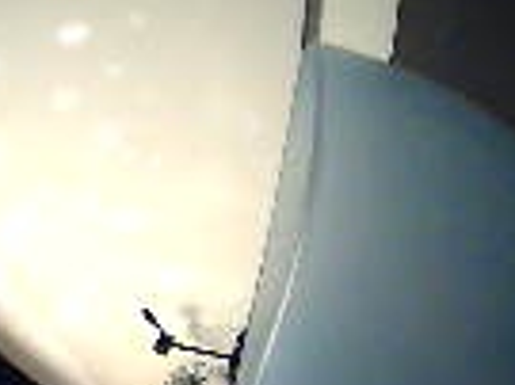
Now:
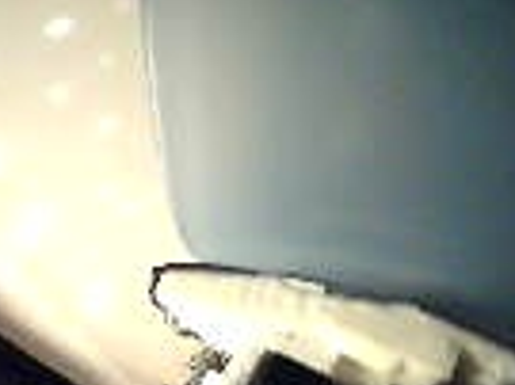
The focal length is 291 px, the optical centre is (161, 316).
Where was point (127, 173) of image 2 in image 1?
[126, 196]
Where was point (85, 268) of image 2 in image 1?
[73, 279]
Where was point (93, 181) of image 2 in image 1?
[92, 199]
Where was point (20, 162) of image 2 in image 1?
[23, 171]
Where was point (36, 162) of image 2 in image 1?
[38, 173]
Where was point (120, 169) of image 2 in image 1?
[119, 192]
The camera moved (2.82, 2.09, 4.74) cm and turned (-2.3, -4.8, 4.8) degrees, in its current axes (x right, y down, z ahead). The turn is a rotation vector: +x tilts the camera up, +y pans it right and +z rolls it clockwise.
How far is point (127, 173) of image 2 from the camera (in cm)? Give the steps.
Same point in image 1: (126, 196)
Lens distortion: too large to triangulate
Depth by eye ≈ 74.3 cm
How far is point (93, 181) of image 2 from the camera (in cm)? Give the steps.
Same point in image 1: (92, 199)
Lens distortion: too large to triangulate
Depth by eye ≈ 80.2 cm
